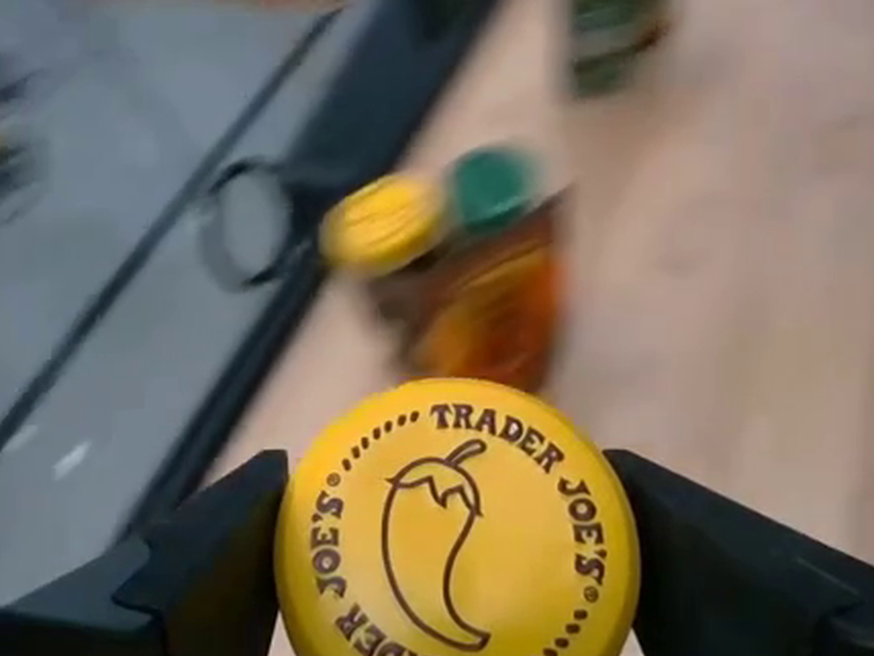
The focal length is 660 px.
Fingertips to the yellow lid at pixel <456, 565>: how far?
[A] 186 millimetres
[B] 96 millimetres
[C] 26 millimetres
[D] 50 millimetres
[C] 26 millimetres
